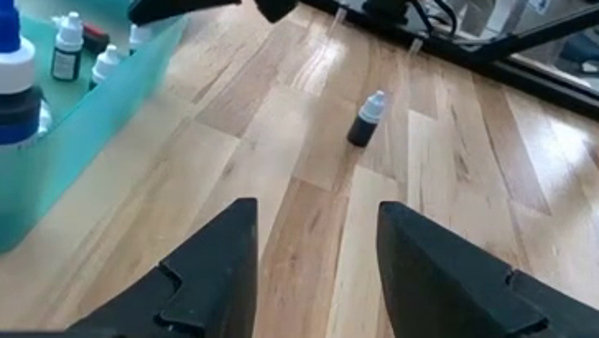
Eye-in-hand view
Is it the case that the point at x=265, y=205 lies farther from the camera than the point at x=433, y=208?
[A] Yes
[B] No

B

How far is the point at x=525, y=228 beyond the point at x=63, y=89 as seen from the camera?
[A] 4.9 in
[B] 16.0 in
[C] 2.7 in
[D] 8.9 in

C

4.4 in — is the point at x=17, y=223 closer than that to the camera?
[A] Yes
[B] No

B

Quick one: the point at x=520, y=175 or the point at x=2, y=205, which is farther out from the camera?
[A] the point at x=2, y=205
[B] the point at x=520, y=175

B

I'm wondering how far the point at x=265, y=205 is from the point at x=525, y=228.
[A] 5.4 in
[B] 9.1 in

B

